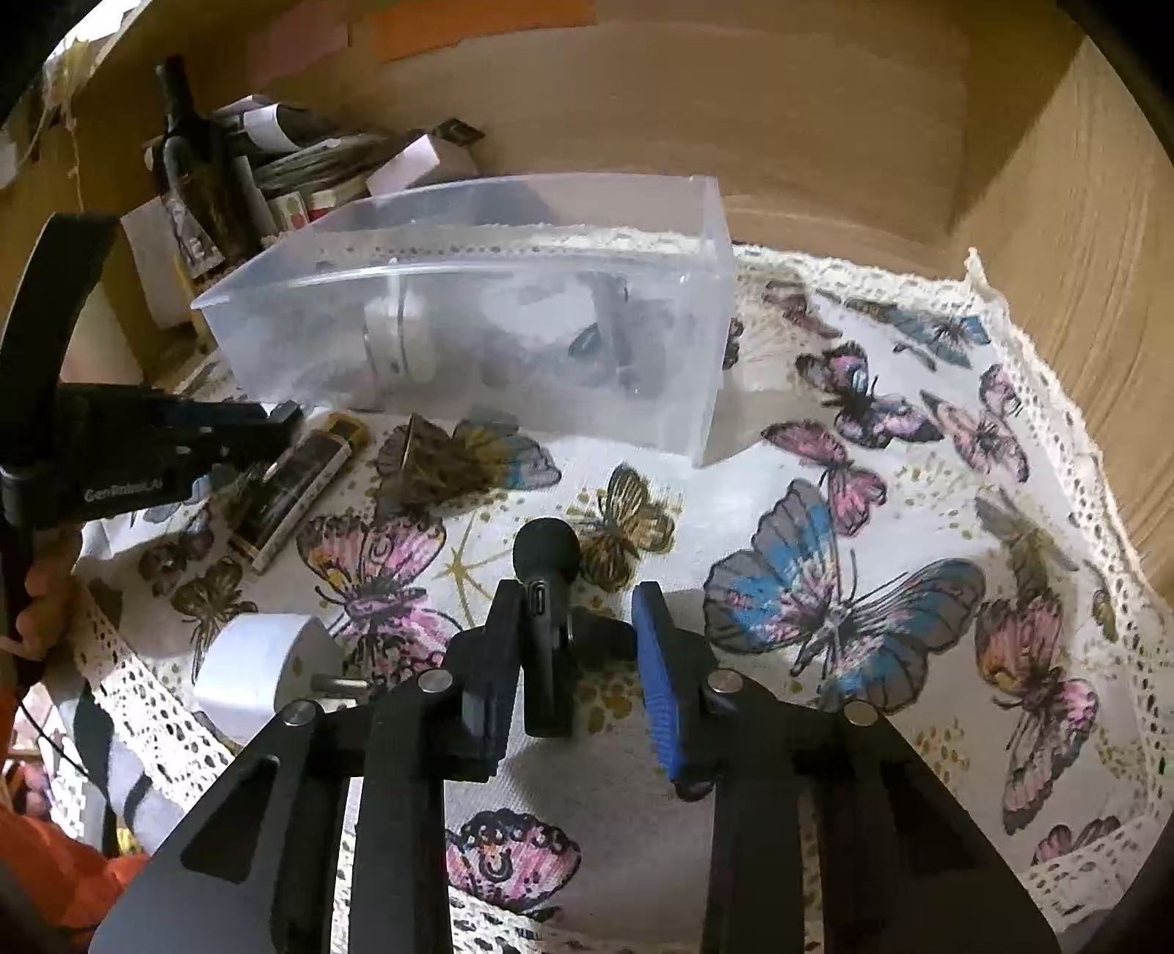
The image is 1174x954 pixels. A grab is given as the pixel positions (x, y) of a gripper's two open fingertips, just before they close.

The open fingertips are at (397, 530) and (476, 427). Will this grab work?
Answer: No

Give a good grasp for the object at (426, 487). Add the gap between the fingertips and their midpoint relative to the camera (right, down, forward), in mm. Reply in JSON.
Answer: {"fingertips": [[380, 482], [503, 489]], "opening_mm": 49, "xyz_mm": [-49, -1, 155]}

